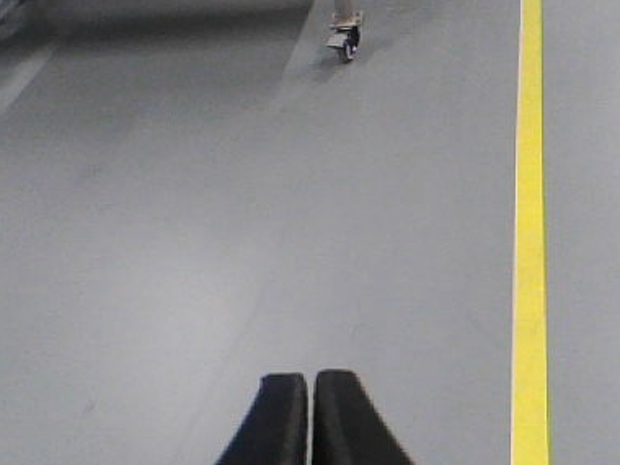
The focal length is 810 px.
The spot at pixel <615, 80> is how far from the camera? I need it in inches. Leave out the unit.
75.4
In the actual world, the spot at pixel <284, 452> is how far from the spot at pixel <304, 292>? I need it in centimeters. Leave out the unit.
148.8
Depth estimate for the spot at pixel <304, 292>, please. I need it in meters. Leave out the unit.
1.587
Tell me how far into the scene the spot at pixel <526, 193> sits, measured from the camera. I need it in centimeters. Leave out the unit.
167.9
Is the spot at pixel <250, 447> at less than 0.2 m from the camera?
Yes.
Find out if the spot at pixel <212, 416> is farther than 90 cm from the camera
Yes.
